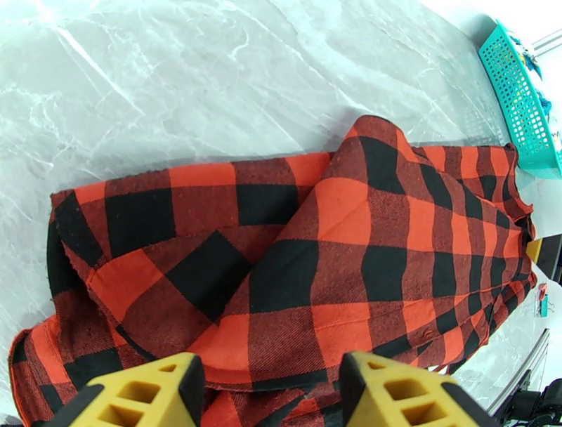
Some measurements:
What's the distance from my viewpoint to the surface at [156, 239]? Looking through the camera, the surface at [156, 239] is about 5.7 in away.
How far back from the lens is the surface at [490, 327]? The estimated depth of the surface at [490, 327] from the camera is 10.1 in.
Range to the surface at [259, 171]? The surface at [259, 171] is at a depth of 6.8 in.
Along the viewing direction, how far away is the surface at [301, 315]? The camera sees the surface at [301, 315] at a depth of 5.7 in.
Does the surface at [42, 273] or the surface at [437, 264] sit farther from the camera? Ranking the surface at [42, 273] and the surface at [437, 264] by depth, the farther comes out as the surface at [437, 264].
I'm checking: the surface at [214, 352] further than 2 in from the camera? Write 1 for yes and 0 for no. 1
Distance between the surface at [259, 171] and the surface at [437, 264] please Measured point to point, the surface at [259, 171] and the surface at [437, 264] are 6.3 in apart.
